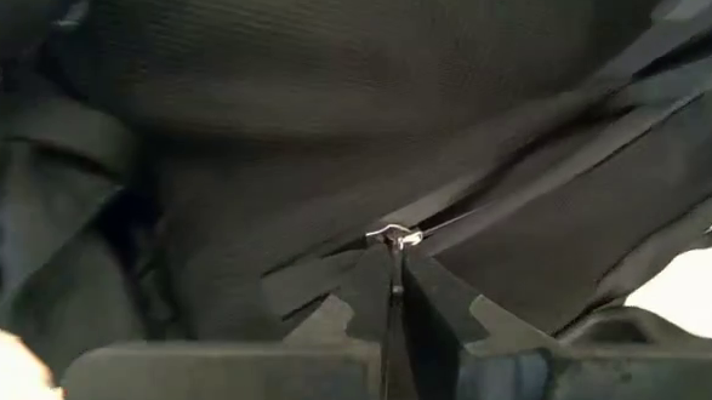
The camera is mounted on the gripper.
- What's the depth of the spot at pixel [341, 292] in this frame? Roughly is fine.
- 76 mm
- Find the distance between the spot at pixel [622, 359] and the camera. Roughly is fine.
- 34 mm
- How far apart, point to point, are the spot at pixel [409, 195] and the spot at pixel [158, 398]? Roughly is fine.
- 101 mm
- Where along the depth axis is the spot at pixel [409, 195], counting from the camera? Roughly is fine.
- 128 mm
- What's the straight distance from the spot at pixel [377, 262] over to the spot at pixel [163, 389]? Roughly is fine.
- 61 mm
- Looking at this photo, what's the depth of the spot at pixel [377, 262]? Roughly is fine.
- 91 mm
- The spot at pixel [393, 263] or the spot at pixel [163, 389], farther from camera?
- the spot at pixel [393, 263]
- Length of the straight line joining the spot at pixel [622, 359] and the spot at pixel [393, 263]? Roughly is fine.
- 61 mm
